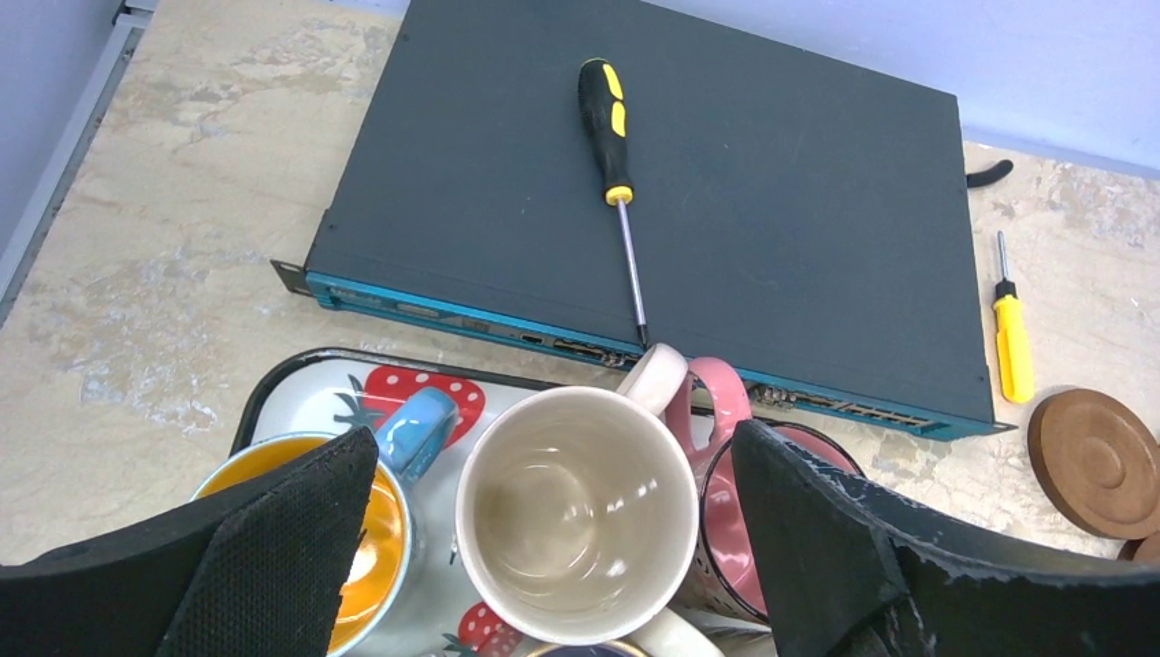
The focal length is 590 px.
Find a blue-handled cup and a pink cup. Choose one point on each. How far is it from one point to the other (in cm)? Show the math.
Blue-handled cup: at (412, 434), depth ≈ 25.2 cm
Pink cup: at (722, 587), depth ≈ 23.1 cm
Offset across the image ≈ 14.1 cm
Depth offset = 25.2 - 23.1 = 2.1 cm
Total distance = √(offset across the image² + depth offset²) = √(14.1² + 2.1²) = 14.3 cm
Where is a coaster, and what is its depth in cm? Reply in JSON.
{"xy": [1093, 451], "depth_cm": 43.4}
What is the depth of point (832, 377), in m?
0.371
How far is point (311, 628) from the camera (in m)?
0.110
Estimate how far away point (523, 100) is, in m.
0.396
